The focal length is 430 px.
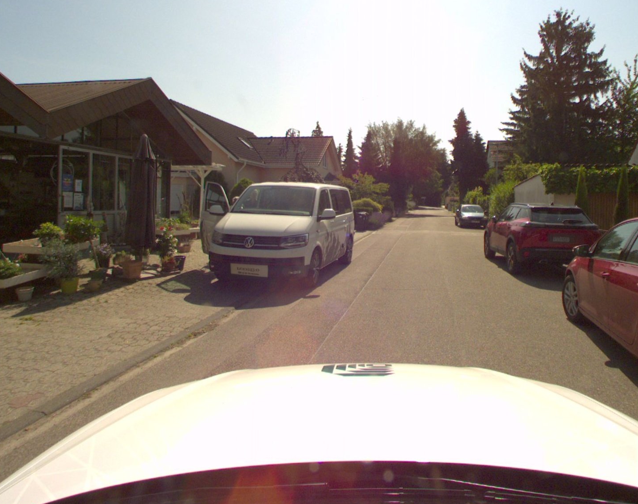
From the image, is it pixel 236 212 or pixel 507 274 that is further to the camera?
pixel 507 274

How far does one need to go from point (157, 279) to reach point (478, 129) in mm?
49277

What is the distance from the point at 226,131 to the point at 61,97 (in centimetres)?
2166

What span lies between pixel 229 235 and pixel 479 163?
152ft

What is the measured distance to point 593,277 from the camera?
4.46m

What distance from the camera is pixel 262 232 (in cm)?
736

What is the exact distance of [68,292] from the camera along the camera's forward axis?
7023 mm

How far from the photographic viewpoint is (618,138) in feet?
104

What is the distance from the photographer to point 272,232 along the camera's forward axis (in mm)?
7348

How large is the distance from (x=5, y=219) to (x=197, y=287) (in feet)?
30.7

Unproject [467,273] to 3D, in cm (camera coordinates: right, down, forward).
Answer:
(305, 42, 865)

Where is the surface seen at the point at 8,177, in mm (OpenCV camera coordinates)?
(-8725, -2115, 12708)

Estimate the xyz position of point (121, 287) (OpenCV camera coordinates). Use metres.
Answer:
(-3.18, 0.53, 7.40)

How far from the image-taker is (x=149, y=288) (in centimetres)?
729

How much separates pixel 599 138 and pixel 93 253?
39341 mm

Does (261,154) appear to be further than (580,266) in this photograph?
Yes

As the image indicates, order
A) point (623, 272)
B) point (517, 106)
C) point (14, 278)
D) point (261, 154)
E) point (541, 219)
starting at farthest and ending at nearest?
point (517, 106) > point (261, 154) > point (541, 219) > point (14, 278) > point (623, 272)

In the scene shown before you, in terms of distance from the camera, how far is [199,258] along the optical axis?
1027 cm

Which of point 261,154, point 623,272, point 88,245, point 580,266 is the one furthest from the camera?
point 261,154

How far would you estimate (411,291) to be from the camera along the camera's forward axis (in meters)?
6.95

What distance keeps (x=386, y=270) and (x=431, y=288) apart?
2144 millimetres

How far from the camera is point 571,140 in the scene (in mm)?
36230

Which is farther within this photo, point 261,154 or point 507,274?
point 261,154
